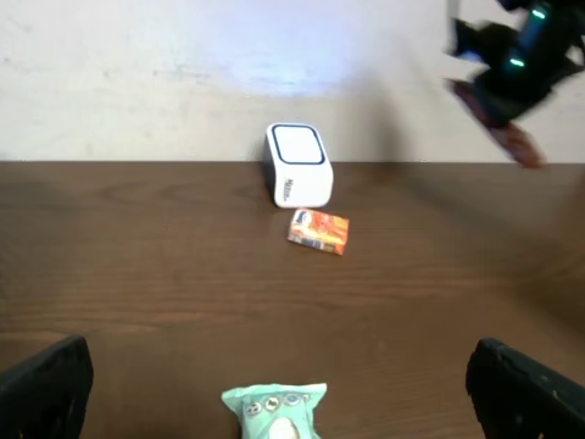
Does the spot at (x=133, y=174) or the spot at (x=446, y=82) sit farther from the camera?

The spot at (x=446, y=82)

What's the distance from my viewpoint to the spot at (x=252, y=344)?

0.385 m

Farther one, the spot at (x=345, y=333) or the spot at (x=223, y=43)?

The spot at (x=223, y=43)

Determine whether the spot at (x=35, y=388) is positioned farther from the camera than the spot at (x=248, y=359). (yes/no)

No

